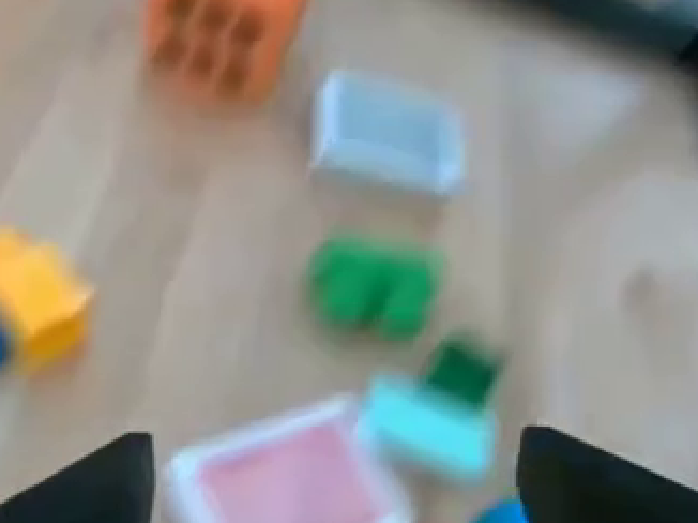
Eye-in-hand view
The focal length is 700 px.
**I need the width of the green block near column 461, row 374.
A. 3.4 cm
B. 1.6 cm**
A.

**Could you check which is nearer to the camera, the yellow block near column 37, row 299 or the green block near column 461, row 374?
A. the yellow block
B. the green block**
A.

